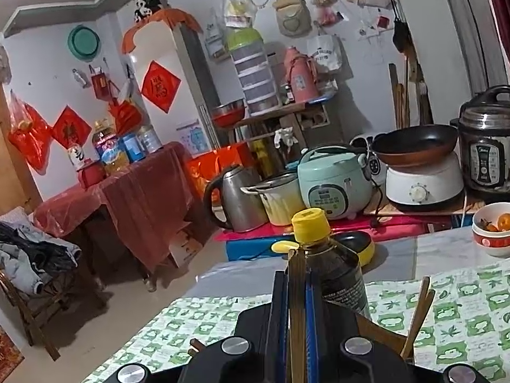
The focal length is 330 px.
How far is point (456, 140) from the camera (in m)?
0.80
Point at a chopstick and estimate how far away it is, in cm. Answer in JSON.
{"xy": [425, 300], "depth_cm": 23.4}
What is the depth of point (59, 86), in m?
2.19
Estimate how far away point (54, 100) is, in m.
2.15
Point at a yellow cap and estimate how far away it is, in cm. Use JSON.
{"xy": [311, 224], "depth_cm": 30.1}
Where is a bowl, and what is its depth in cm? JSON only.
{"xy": [503, 244], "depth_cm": 53.8}
